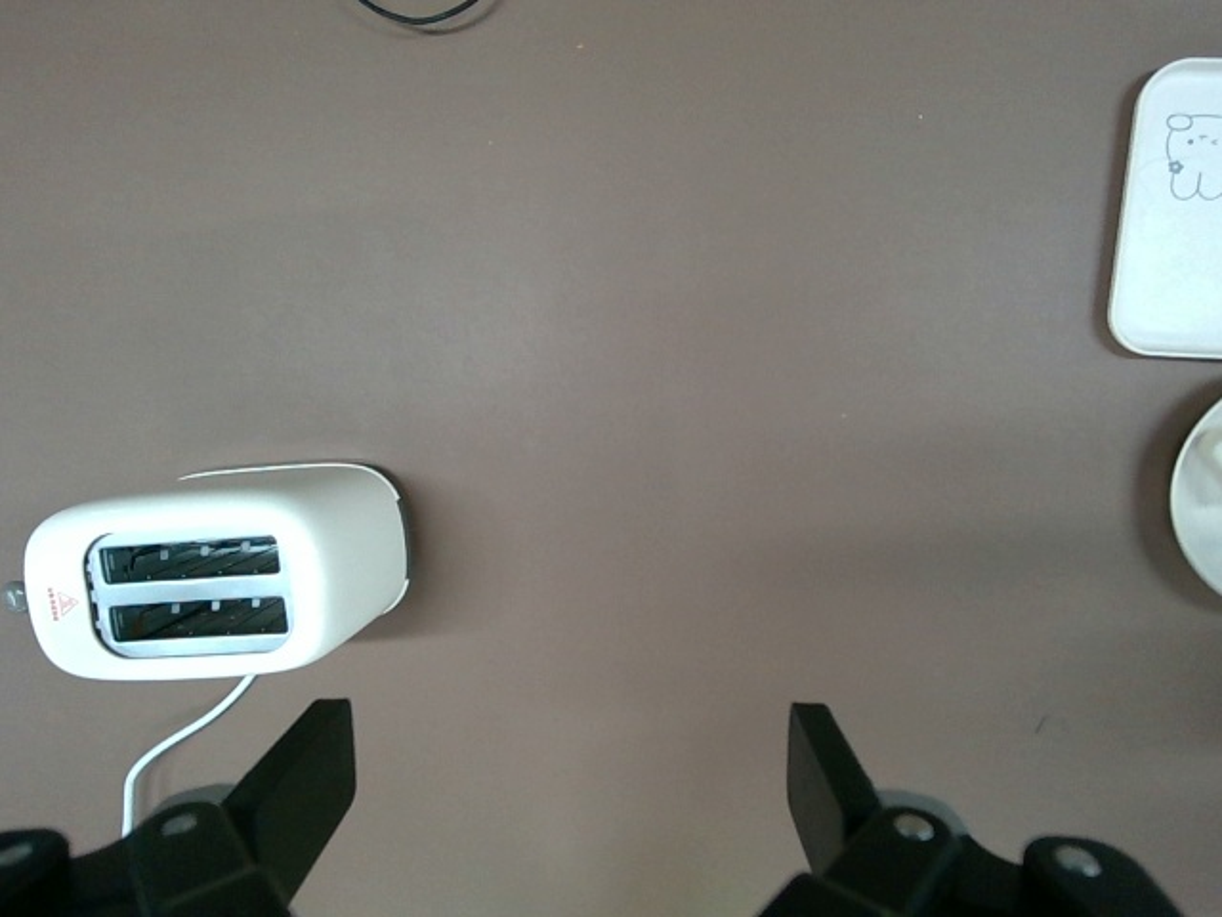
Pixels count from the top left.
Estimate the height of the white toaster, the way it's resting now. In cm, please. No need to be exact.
15 cm
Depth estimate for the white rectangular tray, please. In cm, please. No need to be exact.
58 cm
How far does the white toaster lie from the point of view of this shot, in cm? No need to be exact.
53 cm
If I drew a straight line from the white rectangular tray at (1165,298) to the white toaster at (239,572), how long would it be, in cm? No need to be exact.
73 cm
